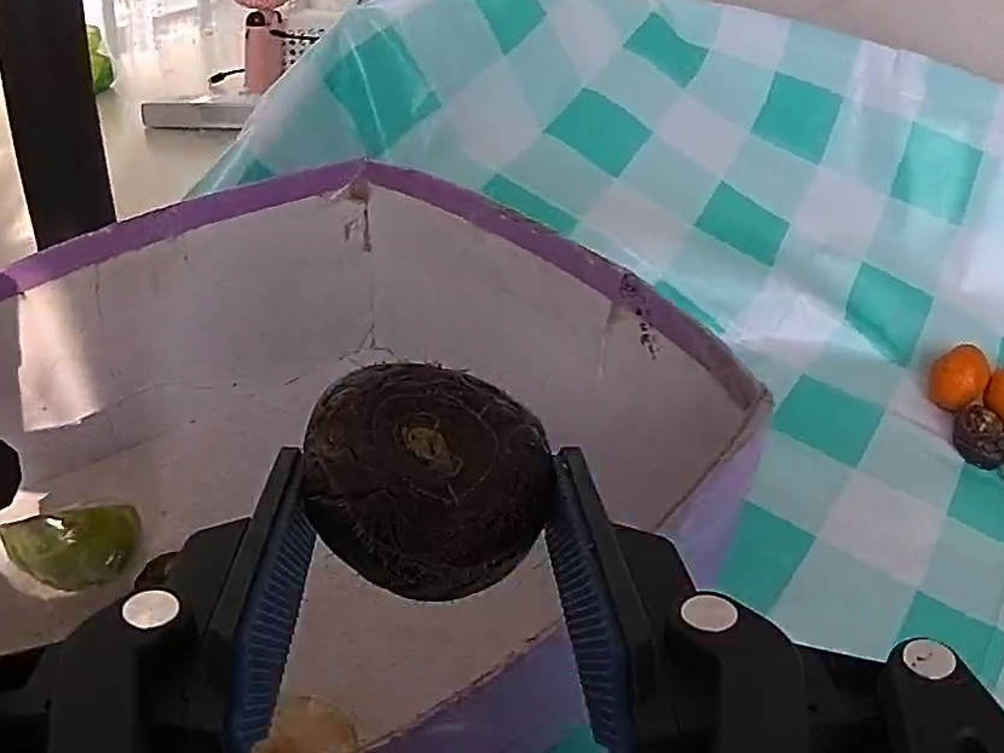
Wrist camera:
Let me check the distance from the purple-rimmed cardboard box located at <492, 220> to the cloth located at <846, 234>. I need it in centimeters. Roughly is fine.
28 cm.
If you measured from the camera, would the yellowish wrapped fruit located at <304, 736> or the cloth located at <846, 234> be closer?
The yellowish wrapped fruit.
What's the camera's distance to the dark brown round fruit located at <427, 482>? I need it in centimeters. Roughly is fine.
11 cm.
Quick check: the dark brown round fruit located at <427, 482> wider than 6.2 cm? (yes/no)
No.
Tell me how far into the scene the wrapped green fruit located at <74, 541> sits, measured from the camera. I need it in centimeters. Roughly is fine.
26 cm.
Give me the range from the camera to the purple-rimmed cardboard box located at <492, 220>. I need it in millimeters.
329 mm.
